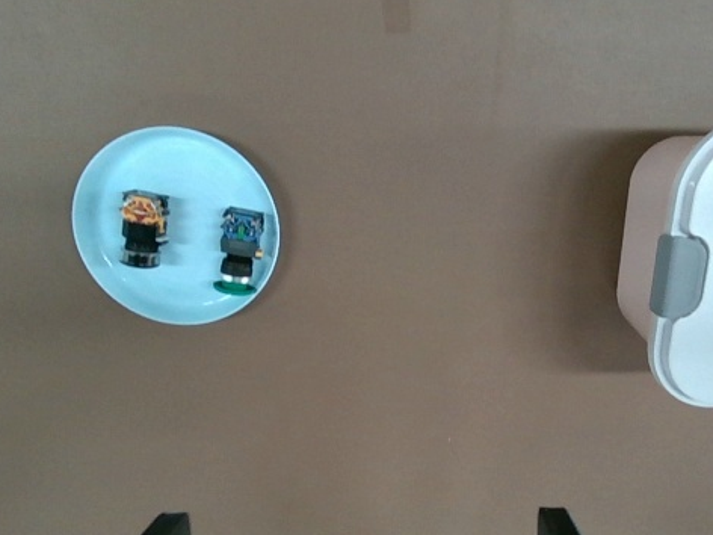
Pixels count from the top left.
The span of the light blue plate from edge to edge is 18.5 cm.
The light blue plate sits 53.1 cm from the camera.
